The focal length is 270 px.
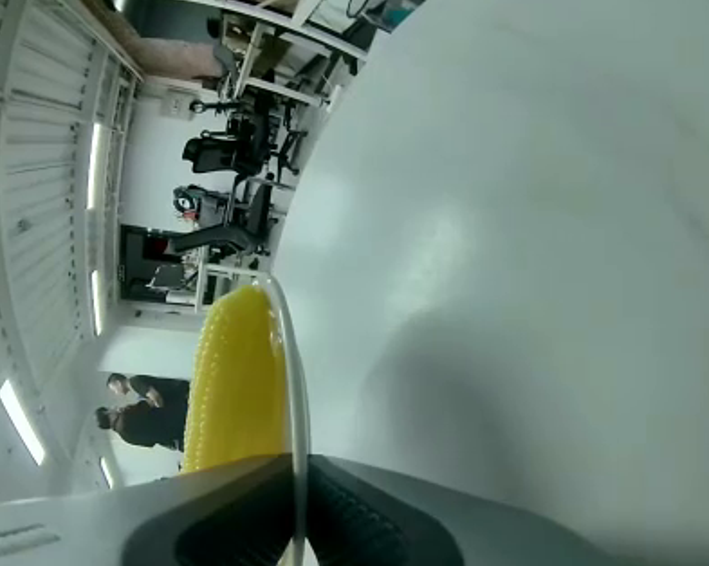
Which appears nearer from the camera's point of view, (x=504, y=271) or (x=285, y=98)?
(x=504, y=271)

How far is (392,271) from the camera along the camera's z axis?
6.36 inches

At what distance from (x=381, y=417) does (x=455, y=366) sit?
5.7 cm

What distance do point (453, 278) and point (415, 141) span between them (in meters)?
0.084

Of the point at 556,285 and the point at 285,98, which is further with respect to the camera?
the point at 285,98

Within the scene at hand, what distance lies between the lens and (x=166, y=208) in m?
4.129

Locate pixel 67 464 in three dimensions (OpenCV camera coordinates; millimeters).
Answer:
(-4150, 2571, 2077)

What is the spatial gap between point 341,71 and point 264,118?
855mm

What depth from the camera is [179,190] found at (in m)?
2.464

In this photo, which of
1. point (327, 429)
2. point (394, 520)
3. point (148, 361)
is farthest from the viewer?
point (148, 361)

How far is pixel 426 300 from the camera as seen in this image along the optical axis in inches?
5.43

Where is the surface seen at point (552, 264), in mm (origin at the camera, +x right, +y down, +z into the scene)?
(71, -8, 90)

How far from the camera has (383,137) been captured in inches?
7.02

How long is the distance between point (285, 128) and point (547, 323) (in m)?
3.410

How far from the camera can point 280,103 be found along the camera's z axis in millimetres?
2736

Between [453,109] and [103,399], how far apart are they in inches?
211.90

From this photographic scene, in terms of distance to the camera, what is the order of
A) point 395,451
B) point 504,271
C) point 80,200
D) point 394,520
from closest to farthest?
point 394,520, point 504,271, point 395,451, point 80,200

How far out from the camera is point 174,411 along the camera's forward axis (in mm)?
1984

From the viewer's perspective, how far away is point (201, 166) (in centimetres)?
228.6

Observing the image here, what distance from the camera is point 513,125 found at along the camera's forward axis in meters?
0.104

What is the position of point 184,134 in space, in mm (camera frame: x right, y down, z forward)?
(-2730, -2639, 3855)

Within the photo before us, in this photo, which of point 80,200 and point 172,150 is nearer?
point 80,200

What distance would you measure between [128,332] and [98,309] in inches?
37.82
